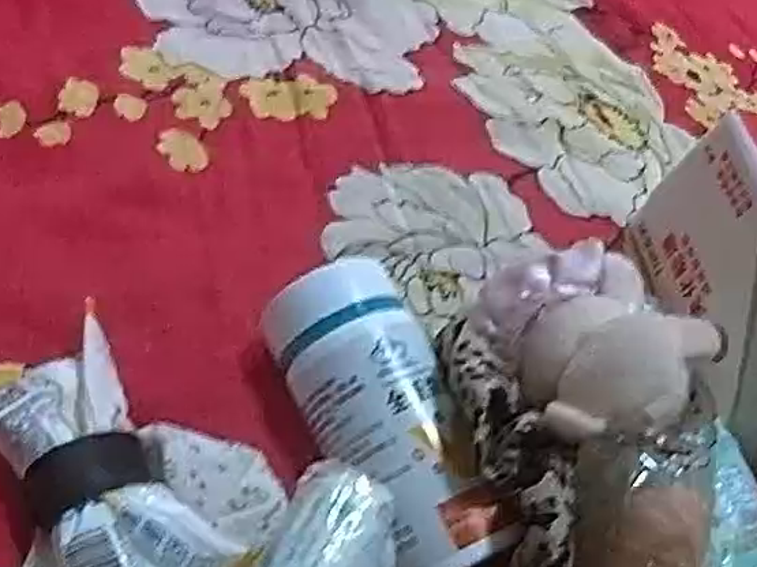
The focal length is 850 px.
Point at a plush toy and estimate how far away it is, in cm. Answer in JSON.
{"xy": [609, 367], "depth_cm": 23.7}
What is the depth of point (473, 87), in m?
0.394
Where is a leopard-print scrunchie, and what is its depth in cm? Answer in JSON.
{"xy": [506, 449], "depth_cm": 24.0}
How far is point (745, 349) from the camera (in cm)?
29.6
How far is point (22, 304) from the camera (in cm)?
28.9
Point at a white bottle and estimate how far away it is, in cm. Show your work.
Pixel: (370, 421)
Endpoints: (320, 455), (437, 395)
Size in pixels = √((437 - 320)² + (455 - 395)²) = 131 px
Real size ≈ 4.2 cm
Depth = focal length × real size / size in pixels = 850 × 4.2 / 131 = 27.3 cm
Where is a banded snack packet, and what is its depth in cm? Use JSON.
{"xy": [77, 476], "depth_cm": 23.7}
